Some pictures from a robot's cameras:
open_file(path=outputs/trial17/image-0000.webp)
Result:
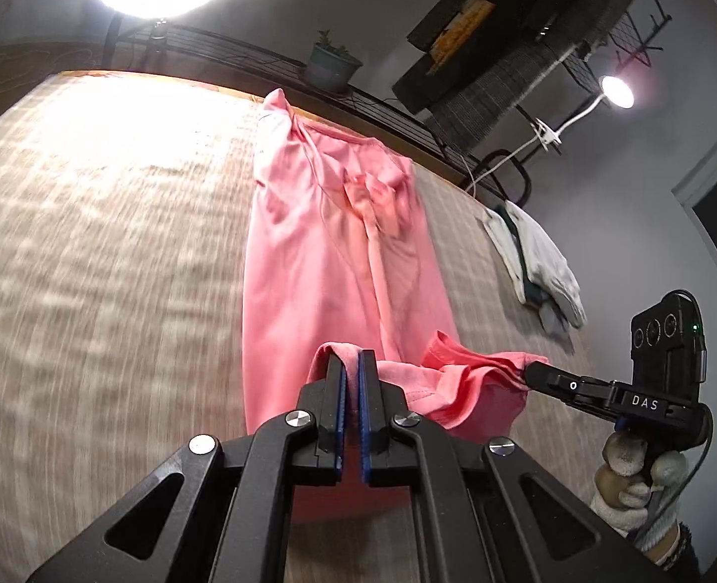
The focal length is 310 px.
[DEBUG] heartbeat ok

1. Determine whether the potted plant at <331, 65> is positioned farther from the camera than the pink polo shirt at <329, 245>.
Yes.
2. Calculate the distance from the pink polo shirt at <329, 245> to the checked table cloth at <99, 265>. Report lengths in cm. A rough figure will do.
19 cm.
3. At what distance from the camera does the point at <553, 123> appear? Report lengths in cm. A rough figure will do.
122 cm.
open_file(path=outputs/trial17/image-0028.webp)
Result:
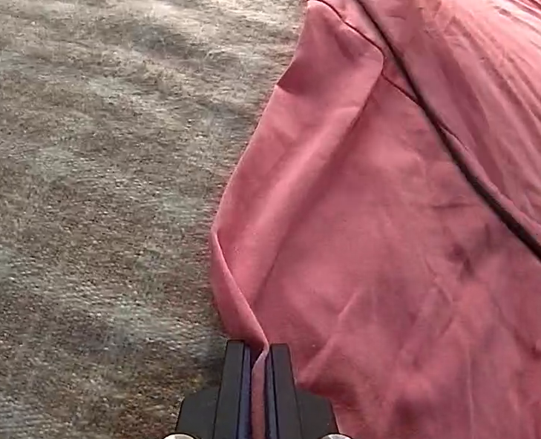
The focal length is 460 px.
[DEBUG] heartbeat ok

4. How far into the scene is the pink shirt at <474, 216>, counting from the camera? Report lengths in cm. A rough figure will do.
18 cm.
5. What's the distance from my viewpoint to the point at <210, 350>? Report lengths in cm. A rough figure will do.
13 cm.
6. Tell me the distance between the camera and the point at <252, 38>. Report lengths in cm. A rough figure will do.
21 cm.
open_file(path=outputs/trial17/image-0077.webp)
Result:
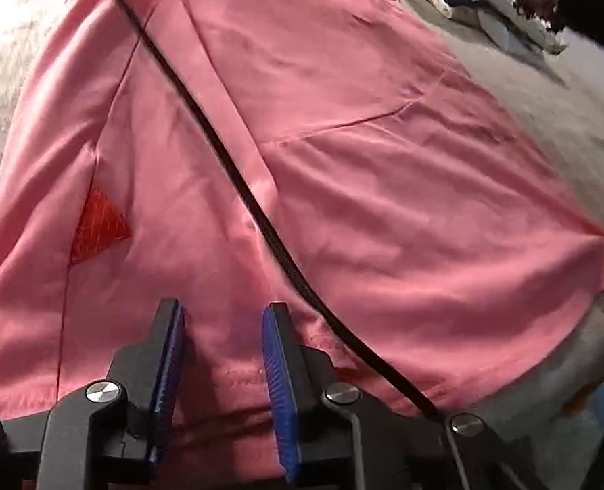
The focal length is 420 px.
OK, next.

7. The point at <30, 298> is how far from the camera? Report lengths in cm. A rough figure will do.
12 cm.
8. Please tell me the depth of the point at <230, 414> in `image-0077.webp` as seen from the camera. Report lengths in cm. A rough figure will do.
12 cm.
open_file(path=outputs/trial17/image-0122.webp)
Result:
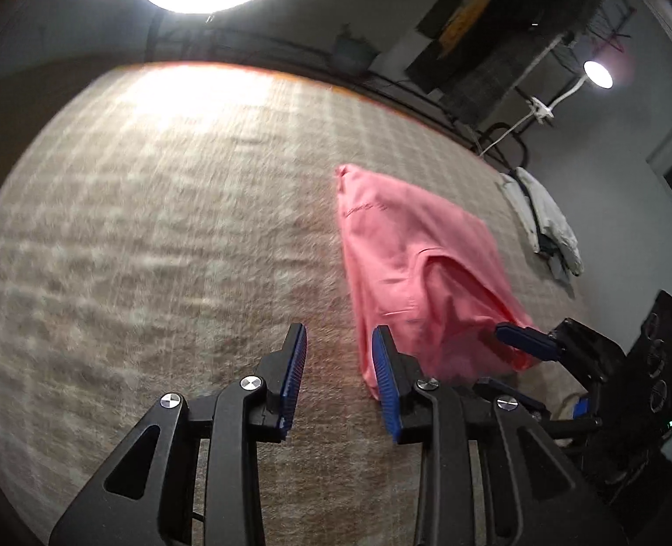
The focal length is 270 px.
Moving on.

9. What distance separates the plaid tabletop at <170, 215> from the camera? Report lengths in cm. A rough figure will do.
18 cm.
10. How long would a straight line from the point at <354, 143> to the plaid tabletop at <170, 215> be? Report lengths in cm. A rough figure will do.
23 cm.
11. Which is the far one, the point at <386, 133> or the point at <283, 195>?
The point at <386, 133>.
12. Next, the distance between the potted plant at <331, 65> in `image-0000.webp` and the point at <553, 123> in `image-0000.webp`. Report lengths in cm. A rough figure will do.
128 cm.
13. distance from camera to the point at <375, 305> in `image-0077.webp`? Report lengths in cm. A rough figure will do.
16 cm.
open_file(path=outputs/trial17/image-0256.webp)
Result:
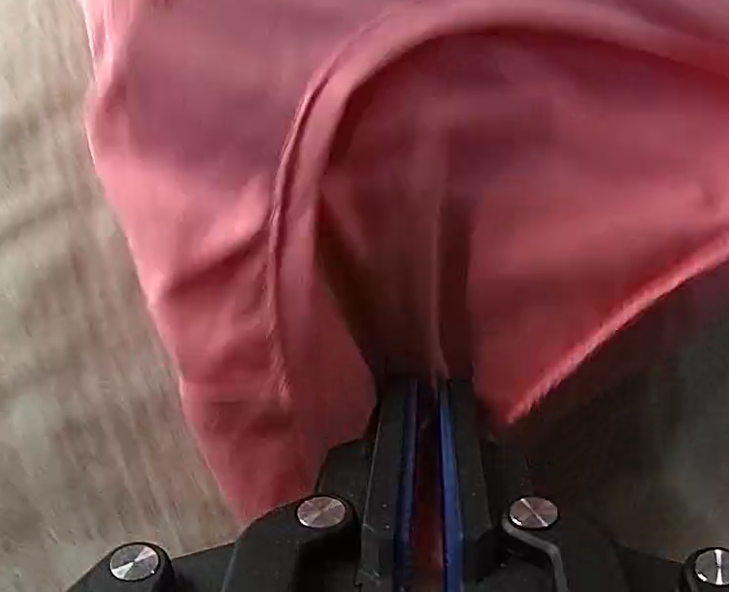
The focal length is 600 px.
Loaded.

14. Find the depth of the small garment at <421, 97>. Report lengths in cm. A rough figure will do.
13 cm.
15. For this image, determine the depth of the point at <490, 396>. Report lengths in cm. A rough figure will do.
13 cm.
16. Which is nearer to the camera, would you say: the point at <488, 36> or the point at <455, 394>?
The point at <455, 394>.
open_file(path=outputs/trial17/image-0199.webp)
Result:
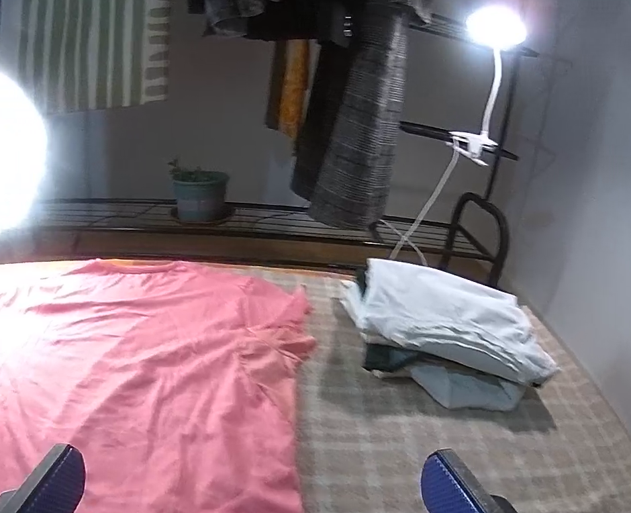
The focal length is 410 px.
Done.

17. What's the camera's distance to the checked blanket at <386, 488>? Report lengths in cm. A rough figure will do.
31 cm.
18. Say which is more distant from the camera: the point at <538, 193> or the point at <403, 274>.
The point at <538, 193>.
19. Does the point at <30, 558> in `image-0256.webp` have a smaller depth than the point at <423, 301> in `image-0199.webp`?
Yes.
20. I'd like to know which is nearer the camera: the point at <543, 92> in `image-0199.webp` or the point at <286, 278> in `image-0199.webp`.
The point at <286, 278> in `image-0199.webp`.
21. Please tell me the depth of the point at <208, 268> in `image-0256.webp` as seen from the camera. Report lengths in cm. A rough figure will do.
12 cm.
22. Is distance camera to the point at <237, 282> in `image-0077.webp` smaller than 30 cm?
Yes.
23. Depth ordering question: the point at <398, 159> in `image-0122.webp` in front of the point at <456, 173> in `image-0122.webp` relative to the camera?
Yes.
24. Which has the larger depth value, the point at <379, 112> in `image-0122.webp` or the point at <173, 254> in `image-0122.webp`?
The point at <379, 112> in `image-0122.webp`.
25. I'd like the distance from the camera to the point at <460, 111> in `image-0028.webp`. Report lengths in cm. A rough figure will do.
22 cm.
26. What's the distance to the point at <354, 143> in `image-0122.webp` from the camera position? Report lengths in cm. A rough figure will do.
31 cm.
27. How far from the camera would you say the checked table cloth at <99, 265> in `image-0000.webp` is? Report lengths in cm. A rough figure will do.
17 cm.
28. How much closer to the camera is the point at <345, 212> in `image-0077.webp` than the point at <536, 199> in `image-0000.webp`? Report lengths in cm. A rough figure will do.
120 cm.
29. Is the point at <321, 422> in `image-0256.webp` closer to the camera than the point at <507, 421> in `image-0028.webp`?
Yes.
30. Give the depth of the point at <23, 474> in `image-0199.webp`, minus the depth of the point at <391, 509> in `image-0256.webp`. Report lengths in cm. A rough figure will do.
15 cm.
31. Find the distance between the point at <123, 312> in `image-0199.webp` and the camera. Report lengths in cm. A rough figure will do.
46 cm.
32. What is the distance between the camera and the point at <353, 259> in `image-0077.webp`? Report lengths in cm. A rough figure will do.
17 cm.
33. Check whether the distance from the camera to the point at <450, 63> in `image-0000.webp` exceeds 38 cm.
Yes.
